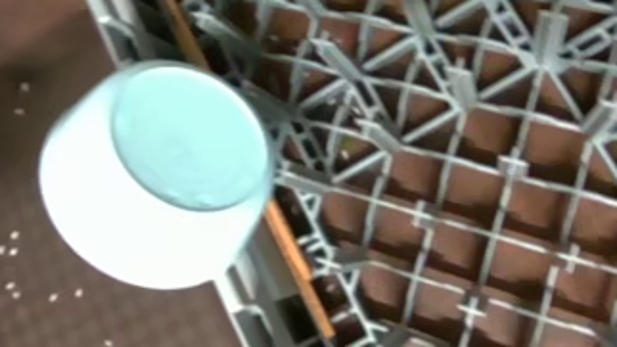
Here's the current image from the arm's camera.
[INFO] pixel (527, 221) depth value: 379 mm.
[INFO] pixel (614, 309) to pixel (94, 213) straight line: 290 mm.
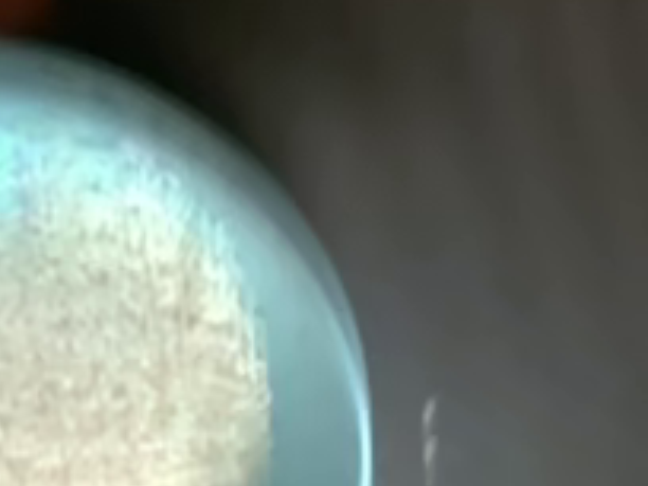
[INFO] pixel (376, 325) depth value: 202 mm.
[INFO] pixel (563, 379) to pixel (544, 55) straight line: 65 mm.
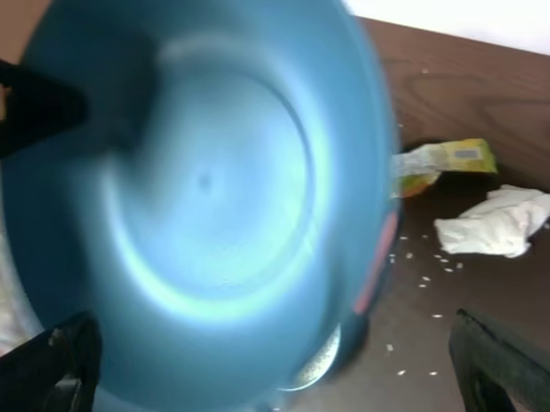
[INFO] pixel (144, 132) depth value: 221 mm.
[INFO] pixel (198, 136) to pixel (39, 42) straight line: 103 mm.
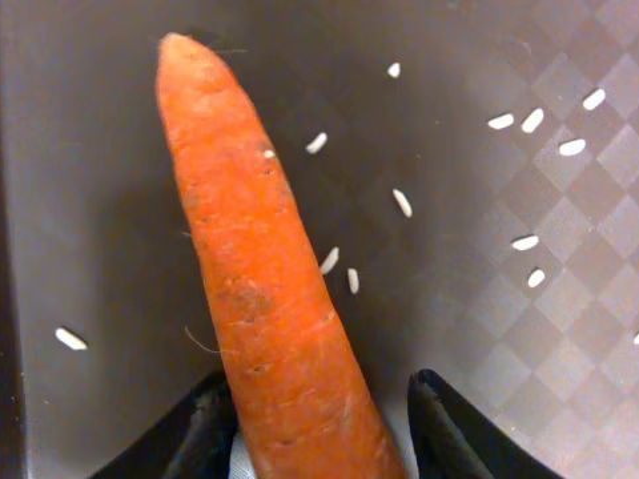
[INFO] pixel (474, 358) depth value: 105 mm.
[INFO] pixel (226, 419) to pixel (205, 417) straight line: 16 mm.
